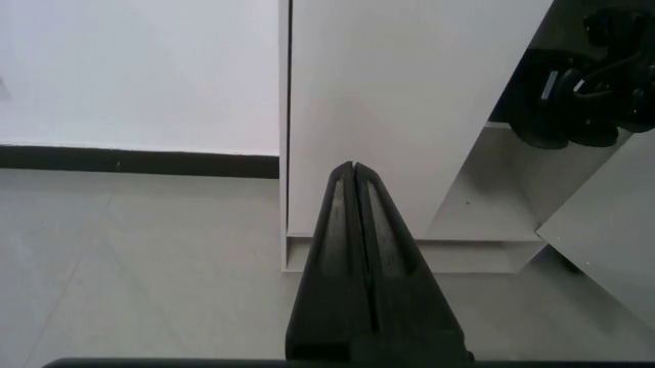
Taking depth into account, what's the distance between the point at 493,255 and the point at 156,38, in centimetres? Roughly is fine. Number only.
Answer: 76
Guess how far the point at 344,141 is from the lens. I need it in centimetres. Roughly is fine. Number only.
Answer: 40
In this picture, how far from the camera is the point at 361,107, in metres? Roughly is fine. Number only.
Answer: 0.36
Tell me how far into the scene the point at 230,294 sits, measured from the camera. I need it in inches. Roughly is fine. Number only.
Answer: 23
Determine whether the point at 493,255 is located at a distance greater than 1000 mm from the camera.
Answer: No
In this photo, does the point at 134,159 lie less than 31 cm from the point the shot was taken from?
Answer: No
